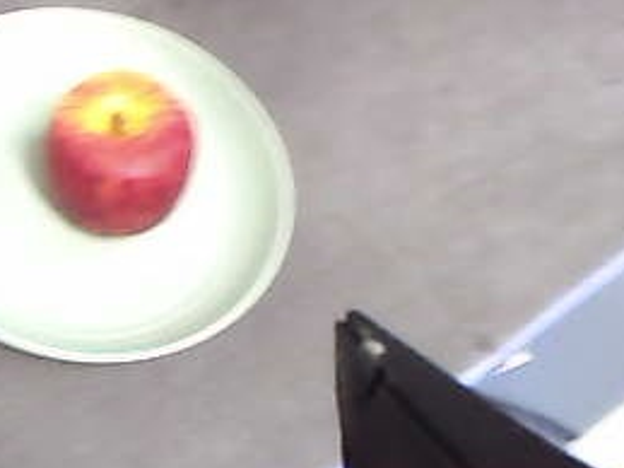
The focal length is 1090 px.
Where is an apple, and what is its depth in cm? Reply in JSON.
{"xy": [121, 136], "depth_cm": 49.4}
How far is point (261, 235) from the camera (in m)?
0.53
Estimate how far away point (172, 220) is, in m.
0.53
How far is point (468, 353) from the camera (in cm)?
52.7
